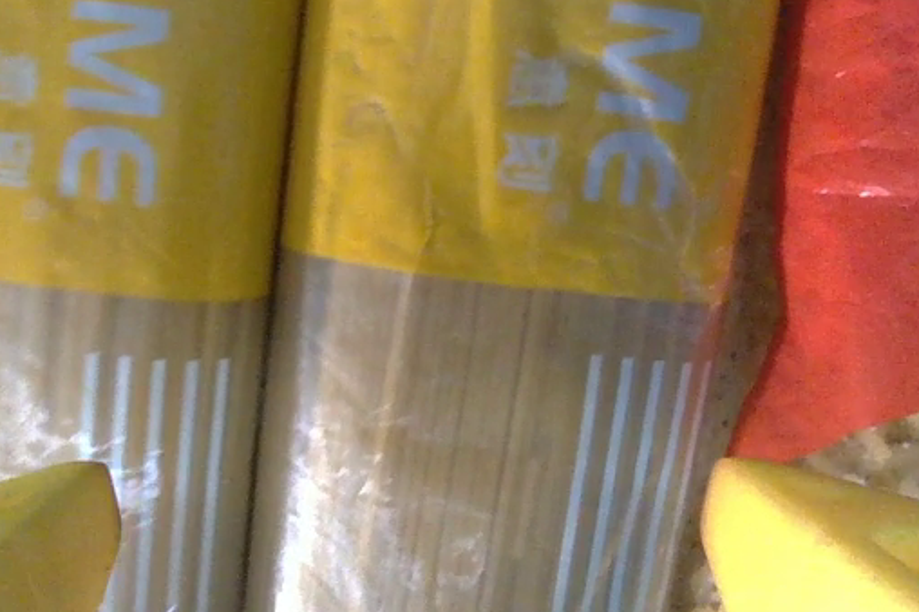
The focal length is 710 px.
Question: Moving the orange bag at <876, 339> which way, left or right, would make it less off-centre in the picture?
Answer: left

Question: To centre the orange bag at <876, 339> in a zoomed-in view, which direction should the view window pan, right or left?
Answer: right

